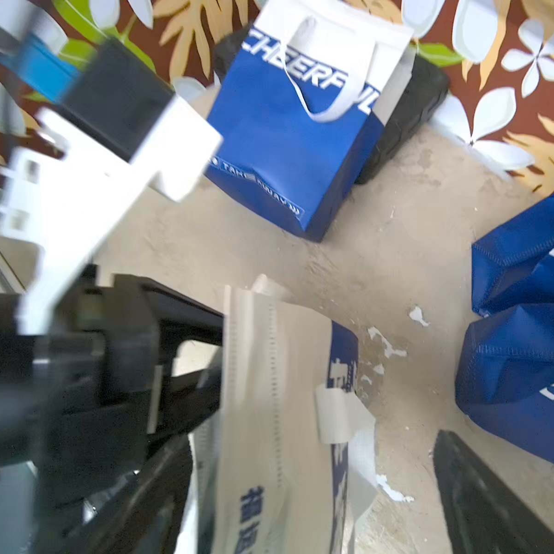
Would you say the white handle strap near <361, 49> is less than 0.68 meters from the gripper's fingertips? Return a boolean. True
sideways + vertical offset from gripper axis to the bag near <321, 68>
In m, please. Right 0.008 meters; up 0.132 meters
What is the projected distance from the fingertips to the bag near <321, 68> along the approach direction (m)? 0.397 meters
